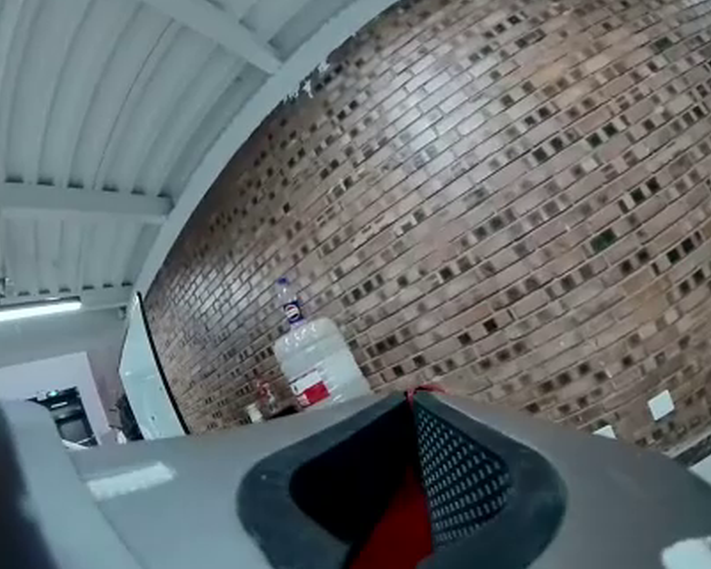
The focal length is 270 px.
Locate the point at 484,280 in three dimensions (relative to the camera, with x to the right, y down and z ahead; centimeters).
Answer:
(44.7, -0.8, 85.9)

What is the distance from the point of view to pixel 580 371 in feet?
2.313

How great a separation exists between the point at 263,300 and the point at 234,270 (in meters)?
0.293

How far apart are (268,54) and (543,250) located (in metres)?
1.703

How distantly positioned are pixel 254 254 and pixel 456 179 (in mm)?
1105

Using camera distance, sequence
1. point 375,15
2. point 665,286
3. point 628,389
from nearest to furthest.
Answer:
point 665,286 → point 628,389 → point 375,15

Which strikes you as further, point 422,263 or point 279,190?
point 279,190

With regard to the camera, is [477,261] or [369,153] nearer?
[477,261]

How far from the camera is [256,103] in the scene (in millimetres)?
1410

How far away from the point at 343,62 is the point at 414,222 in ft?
2.945

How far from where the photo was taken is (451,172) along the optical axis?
0.881 meters

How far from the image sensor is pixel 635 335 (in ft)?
1.944

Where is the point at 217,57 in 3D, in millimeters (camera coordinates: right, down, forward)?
(-904, -1315, 1267)

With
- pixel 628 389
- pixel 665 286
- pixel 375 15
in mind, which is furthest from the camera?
pixel 375 15

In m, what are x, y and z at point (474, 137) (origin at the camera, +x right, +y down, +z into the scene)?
(0.412, -0.536, 0.819)

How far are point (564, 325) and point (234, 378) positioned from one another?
1.834 metres

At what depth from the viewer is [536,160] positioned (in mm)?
716

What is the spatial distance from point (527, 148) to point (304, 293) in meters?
1.122

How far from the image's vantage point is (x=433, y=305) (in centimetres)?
96.8

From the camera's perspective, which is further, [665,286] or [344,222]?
[344,222]

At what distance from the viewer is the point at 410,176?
3.166 ft

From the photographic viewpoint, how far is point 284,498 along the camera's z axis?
54 mm

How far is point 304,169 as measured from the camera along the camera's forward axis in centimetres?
123.5
